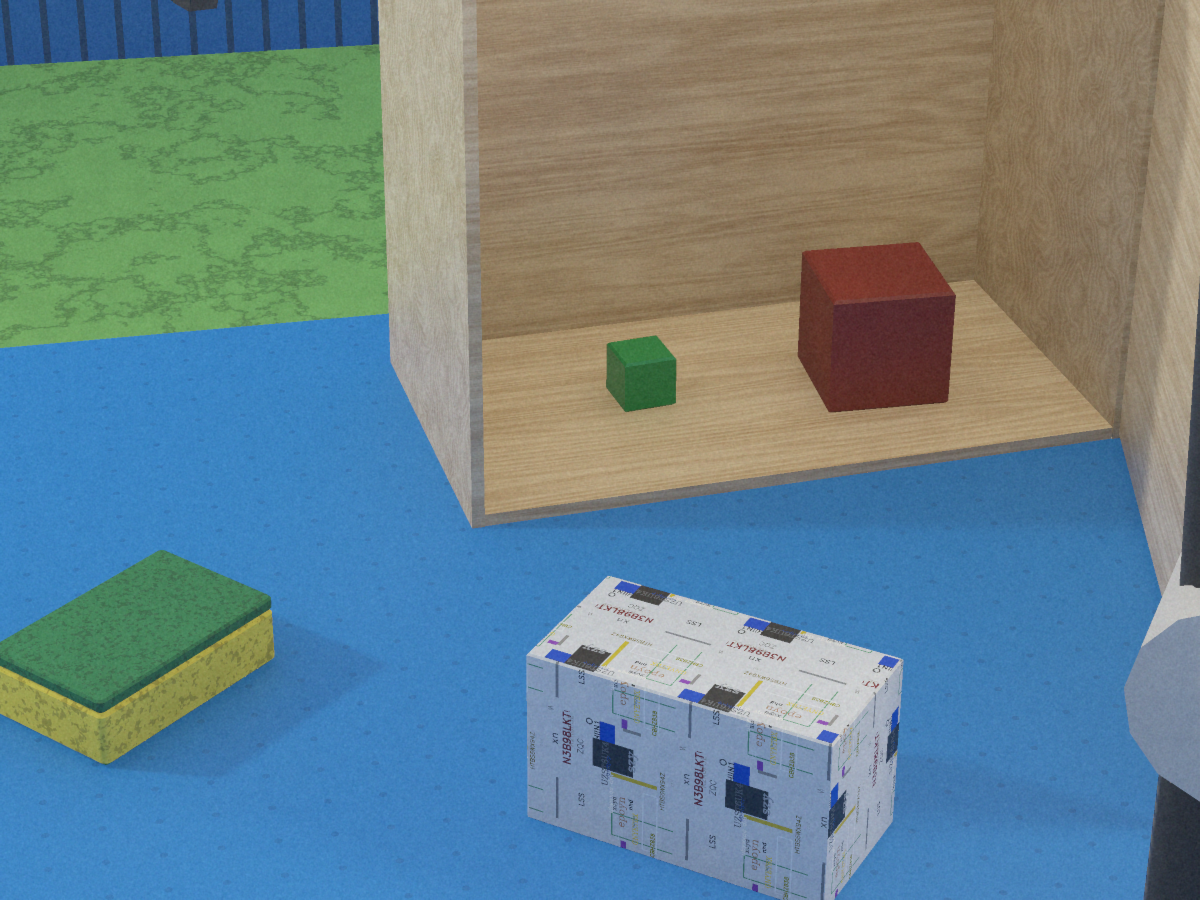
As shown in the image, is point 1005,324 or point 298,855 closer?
point 298,855

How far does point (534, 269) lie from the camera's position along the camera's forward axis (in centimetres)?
143.2

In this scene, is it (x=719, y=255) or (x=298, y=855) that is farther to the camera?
(x=719, y=255)

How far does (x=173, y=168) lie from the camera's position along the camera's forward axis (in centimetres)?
375.4

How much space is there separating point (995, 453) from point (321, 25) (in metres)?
2.915

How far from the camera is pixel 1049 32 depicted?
1375 millimetres

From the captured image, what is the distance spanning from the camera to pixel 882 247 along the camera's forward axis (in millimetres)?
1399

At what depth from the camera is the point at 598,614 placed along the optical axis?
42.56 inches

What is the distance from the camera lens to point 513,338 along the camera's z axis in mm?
1444

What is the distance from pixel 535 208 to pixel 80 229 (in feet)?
7.414

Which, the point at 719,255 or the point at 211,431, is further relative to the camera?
the point at 719,255

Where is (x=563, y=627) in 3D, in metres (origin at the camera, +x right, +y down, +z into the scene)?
(-0.014, 0.068, 1.073)

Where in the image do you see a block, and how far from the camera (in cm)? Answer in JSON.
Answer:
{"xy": [641, 373], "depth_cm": 136.6}

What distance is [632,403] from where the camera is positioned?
137.2cm

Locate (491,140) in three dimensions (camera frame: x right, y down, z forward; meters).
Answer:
(-0.054, -0.153, 1.391)

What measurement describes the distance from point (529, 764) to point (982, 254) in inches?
20.55

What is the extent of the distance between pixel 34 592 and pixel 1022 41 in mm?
557

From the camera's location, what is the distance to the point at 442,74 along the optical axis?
1222mm
